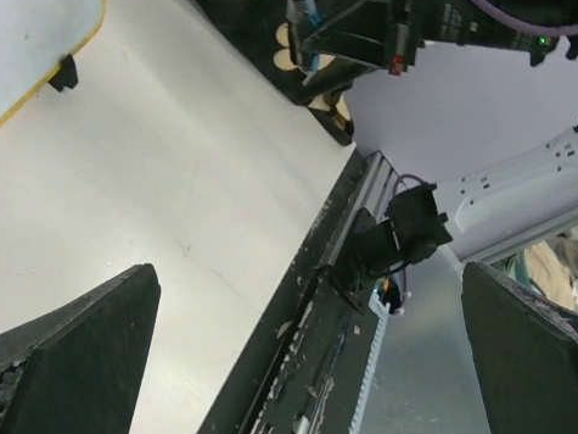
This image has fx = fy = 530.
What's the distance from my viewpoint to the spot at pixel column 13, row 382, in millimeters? 79 mm
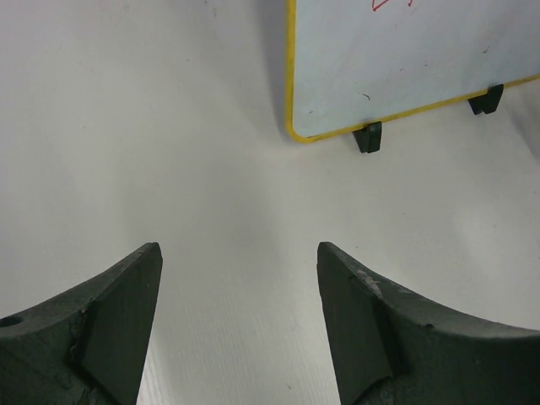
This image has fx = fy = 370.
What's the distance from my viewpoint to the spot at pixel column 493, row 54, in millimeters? 372 mm
